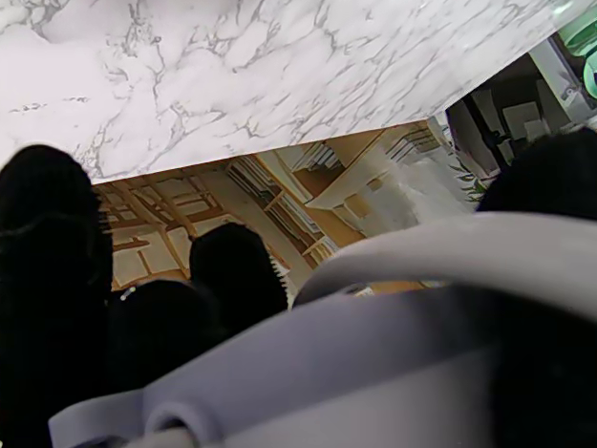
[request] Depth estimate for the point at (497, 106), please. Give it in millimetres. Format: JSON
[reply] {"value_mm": 2807}
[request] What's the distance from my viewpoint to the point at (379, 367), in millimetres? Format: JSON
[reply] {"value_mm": 67}
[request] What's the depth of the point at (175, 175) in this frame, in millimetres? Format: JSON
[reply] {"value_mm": 958}
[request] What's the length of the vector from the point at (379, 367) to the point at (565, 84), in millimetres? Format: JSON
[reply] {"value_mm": 2511}
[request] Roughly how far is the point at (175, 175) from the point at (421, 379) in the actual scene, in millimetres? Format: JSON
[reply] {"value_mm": 931}
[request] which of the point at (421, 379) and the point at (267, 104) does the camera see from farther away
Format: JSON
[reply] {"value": "point at (267, 104)"}
